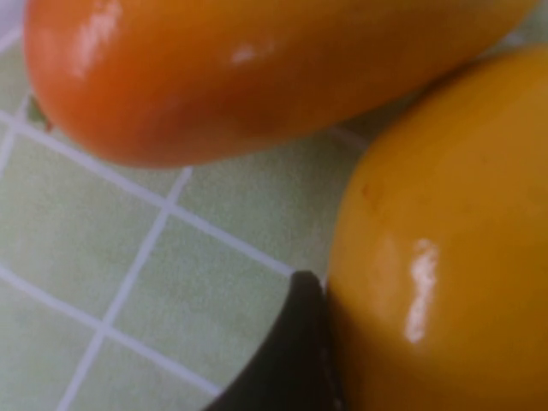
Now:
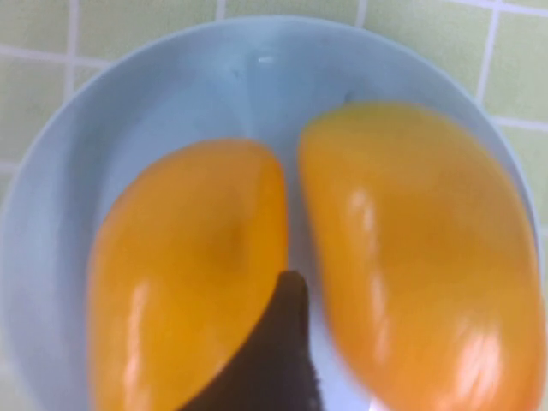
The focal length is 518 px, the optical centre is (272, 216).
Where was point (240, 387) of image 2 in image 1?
on the gripper
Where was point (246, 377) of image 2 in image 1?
on the gripper
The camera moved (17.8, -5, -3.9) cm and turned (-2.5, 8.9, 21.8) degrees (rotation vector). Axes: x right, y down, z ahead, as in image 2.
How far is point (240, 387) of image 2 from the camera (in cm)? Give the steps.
In image 1: it moves with the camera, so can't triangulate
Depth by eye ≈ 7.2 cm
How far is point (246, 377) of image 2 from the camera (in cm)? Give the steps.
In image 1: it moves with the camera, so can't triangulate
Depth by eye ≈ 7.5 cm
